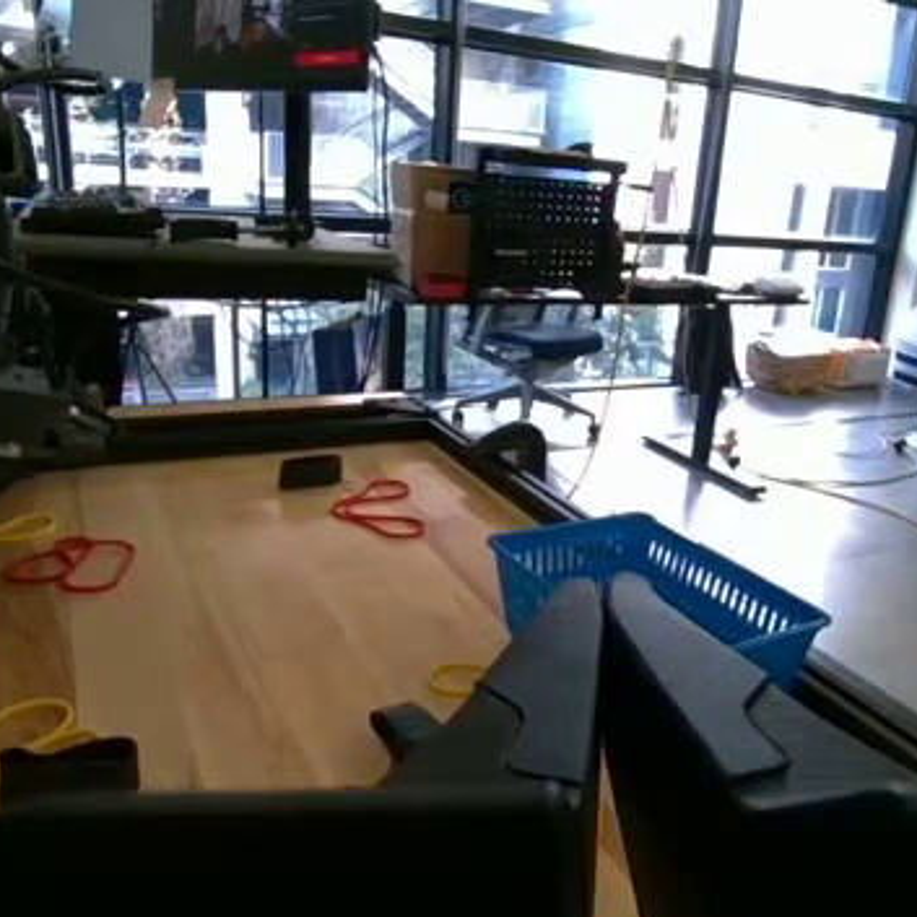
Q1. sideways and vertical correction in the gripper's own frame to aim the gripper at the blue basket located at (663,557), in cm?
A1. 6.9 cm right; 16.7 cm down

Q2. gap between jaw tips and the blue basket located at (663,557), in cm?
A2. 39.6 cm

